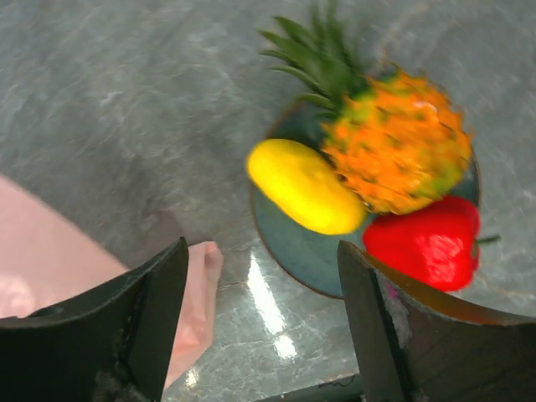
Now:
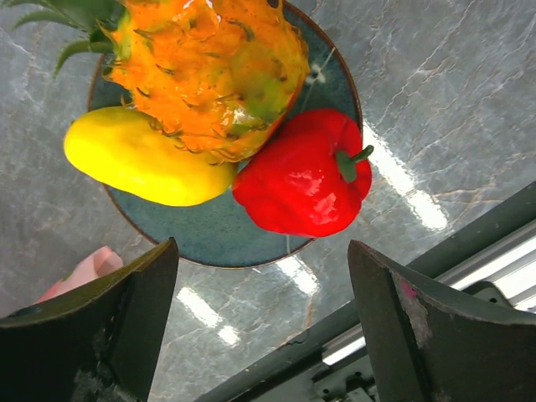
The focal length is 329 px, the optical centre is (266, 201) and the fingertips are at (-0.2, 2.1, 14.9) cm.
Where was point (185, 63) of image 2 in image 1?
[406, 139]
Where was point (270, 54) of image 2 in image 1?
[460, 153]
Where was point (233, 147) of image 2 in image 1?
[400, 203]
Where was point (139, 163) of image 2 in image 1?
[307, 189]
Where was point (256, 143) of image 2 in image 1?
[417, 207]
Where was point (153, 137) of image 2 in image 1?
[324, 175]
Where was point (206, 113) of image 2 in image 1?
[406, 175]
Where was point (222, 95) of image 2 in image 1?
[422, 167]
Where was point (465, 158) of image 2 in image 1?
out of view
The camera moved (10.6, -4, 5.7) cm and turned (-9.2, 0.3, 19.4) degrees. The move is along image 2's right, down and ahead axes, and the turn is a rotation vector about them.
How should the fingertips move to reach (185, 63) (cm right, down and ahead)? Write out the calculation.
Match in image 1: (406, 139)
Lens distortion: small
With the camera's turn undone = (406, 139) rotated by (9.2, -0.3, -19.4) degrees = (373, 37)
Shift in x = 373 - 185 = 188 px
Pixels from centre = 373 - 266 = 107 px
Depth = (focal length * move right - pixels from centre * move ahead) / shift = (329 * 10.6 - 107 * 5.7) / 188 = (3487.4 - 609.9) / 188 = 2877.5 / 188 = 15.3 cm
Right of the camera = (x - centre x) * depth / focal length = (185 - 266) * 15.3 / 329 = -3.8 cm
Down from the camera = (y - centre y) * depth / focal length = (63 - 201) * 15.3 / 329 = -6.4 cm
From the fingertips = (right, down, depth) - fingertips = (-3.8, -6.4, 15.3) - (-0.2, 2.1, 14.9) = (-3.6, -8.5, 0.4) cm
Between the fingers? no
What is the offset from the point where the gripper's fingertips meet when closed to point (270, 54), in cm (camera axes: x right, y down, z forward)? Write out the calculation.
Match in image 1: (460, 153)
Lens distortion: small
With the camera's turn undone = (460, 153) rotated by (9.2, -0.3, -19.4) degrees = (431, 33)
Shift in x = 431 - 270 = 161 px
Pixels from centre = 431 - 266 = 165 px
Depth = (focal length * move right - pixels from centre * move ahead) / shift = (329 * 10.6 - 165 * 5.7) / 161 = (3487.4 - 940.5) / 161 = 2546.9 / 161 = 15.8 cm
Right of the camera = (x - centre x) * depth / focal length = (270 - 266) * 15.8 / 329 = 0.2 cm
Down from the camera = (y - centre y) * depth / focal length = (54 - 201) * 15.8 / 329 = -7.1 cm
From the fingertips = (right, down, depth) - fingertips = (0.2, -7.1, 15.8) - (-0.2, 2.1, 14.9) = (0.4, -9.2, 0.9) cm
Between the fingers? no
